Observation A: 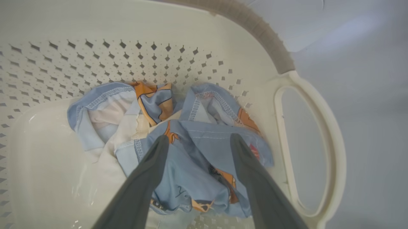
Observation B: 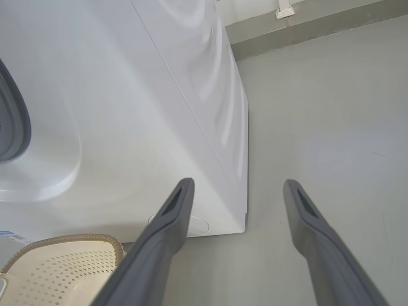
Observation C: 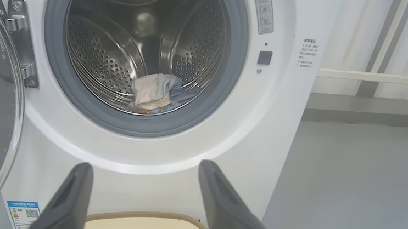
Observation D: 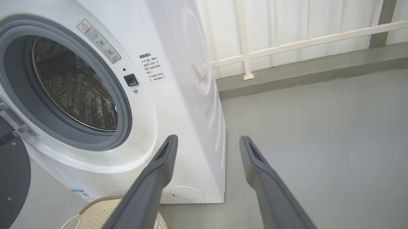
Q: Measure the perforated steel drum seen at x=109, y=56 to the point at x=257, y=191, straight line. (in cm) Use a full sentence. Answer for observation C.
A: The segment joining the perforated steel drum seen at x=109, y=56 and the point at x=257, y=191 has a length of 52.4 cm.
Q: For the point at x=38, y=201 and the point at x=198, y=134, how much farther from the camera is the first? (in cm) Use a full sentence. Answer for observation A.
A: Subtracting the depth of the point at x=198, y=134 from that of the point at x=38, y=201 gives 2.6 cm.
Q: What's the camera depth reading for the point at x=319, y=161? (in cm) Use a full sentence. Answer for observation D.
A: The camera sees the point at x=319, y=161 at a depth of 52.6 cm.
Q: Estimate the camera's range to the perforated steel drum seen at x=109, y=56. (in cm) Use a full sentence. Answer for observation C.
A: The perforated steel drum seen at x=109, y=56 sits 74.2 cm from the camera.
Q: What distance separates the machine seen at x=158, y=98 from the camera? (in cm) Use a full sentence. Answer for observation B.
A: The camera's distance to the machine seen at x=158, y=98 comes out to 21.3 cm.
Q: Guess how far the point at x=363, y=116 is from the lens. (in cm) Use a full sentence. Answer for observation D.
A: The camera sees the point at x=363, y=116 at a depth of 62.1 cm.
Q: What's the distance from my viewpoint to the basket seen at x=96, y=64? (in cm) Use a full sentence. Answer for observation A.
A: Seen from the camera, the basket seen at x=96, y=64 lies at a depth of 13.9 cm.
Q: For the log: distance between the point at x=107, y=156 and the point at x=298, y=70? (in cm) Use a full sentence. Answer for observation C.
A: The vector from the point at x=107, y=156 to the point at x=298, y=70 has a length of 37.3 cm.
